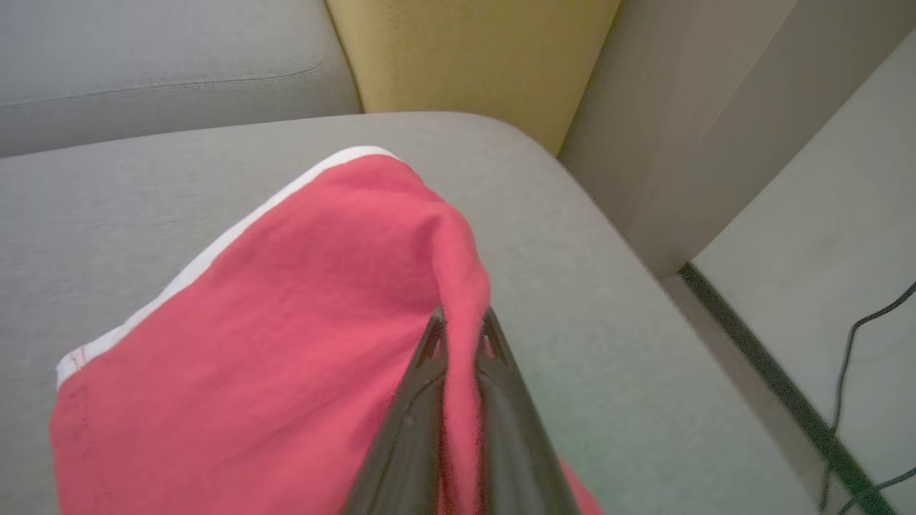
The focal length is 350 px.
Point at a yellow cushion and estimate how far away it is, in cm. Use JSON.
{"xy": [491, 58], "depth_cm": 40.7}
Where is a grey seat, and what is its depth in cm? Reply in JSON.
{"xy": [116, 206], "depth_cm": 21.4}
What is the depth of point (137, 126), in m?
0.389
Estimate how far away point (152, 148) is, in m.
0.256
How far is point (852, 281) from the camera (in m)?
0.475
